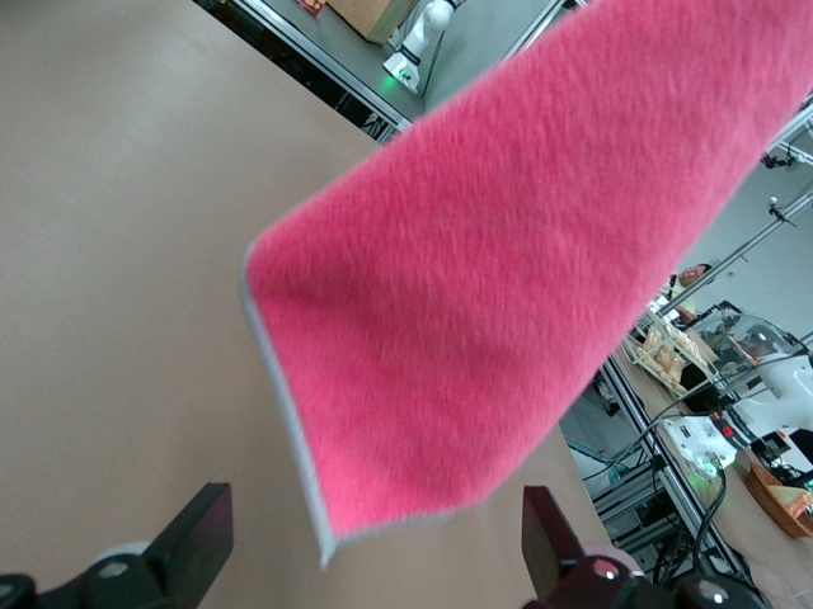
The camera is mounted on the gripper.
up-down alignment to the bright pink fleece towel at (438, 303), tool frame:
Up: 6.3cm.
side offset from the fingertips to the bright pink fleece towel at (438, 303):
Right: 2.0cm.
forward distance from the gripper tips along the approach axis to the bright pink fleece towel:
1.7cm.
